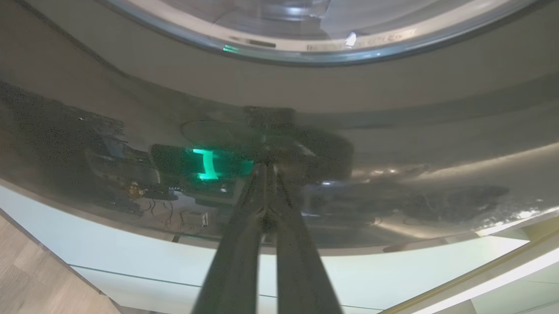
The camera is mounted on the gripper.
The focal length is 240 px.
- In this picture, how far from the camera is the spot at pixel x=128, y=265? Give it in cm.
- around 53.3 centimetres
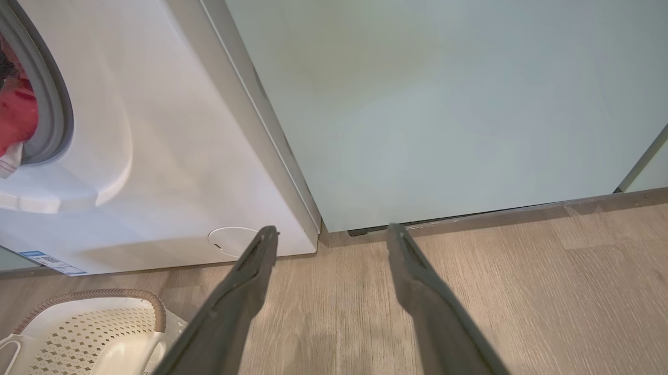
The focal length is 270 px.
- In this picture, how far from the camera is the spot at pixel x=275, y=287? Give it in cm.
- around 48.1 centimetres
